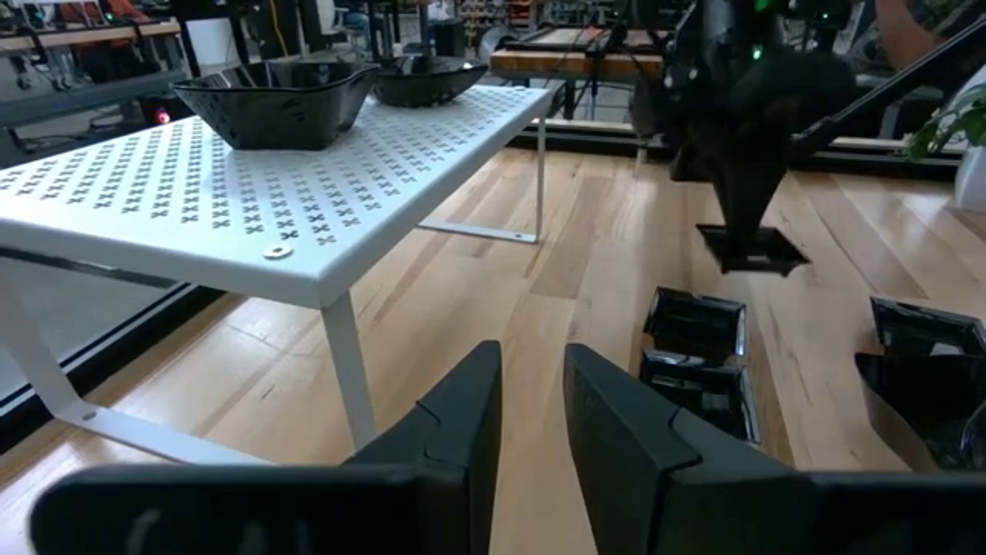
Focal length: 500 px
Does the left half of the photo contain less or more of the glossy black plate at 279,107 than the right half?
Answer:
more
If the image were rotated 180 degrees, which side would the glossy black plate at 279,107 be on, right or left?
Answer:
right
